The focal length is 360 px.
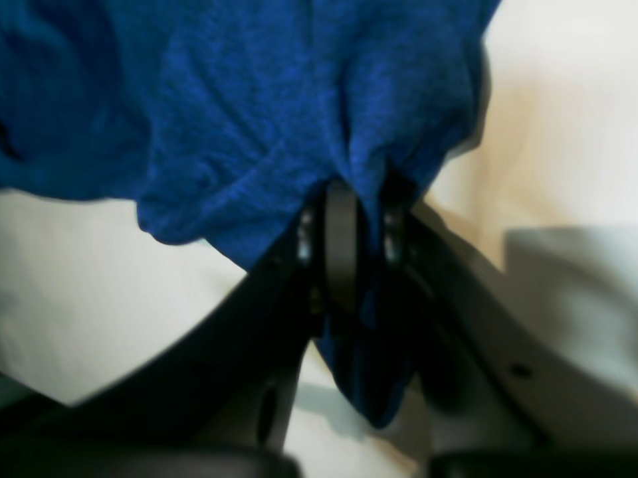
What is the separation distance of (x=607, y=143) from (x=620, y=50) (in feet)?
0.070

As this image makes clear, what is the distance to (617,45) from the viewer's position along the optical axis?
78 millimetres

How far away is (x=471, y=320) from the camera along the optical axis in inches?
2.51

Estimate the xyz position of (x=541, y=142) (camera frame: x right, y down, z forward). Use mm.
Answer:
(59, -26, 91)

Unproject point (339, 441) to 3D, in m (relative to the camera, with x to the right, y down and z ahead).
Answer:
(0.009, 0.086, 0.154)

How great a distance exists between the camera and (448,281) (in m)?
0.074

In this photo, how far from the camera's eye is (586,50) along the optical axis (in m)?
0.082

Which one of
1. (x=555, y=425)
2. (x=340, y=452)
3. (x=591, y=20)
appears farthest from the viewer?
(x=340, y=452)

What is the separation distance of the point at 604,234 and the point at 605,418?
60 mm

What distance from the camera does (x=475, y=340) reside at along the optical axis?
5.9cm

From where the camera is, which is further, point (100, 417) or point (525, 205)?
point (525, 205)

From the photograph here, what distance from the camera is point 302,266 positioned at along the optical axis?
86mm

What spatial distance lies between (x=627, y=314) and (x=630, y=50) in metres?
0.066

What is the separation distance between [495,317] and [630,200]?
54 millimetres

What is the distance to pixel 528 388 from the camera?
5.0 centimetres

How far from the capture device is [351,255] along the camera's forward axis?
0.092m

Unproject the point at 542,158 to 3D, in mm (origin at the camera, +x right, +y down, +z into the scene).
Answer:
(60, -22, 91)

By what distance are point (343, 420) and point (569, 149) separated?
0.129 m

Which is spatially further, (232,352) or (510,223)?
(510,223)

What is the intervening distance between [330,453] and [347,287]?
10.5 cm

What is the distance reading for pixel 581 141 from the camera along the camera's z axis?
0.086 meters

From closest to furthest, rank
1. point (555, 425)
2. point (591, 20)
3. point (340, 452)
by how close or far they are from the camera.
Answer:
point (555, 425) → point (591, 20) → point (340, 452)

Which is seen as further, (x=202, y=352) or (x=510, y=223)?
(x=510, y=223)
